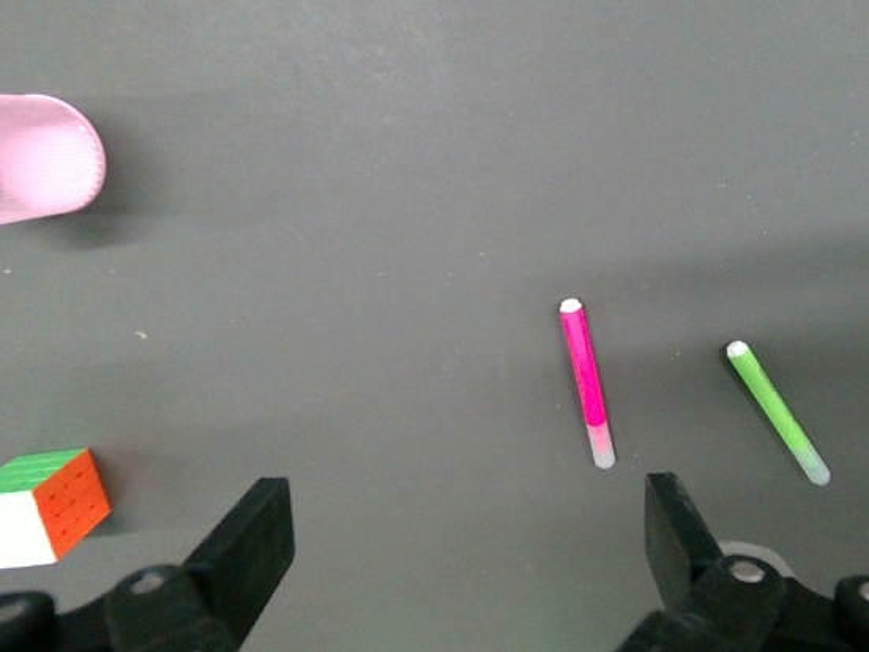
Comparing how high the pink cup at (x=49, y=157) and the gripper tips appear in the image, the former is higher.
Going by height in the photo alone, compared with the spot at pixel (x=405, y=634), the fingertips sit higher.
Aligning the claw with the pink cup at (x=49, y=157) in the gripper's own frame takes 27.5 cm to the left and 12.2 cm up.
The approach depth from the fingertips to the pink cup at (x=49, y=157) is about 22.2 cm.
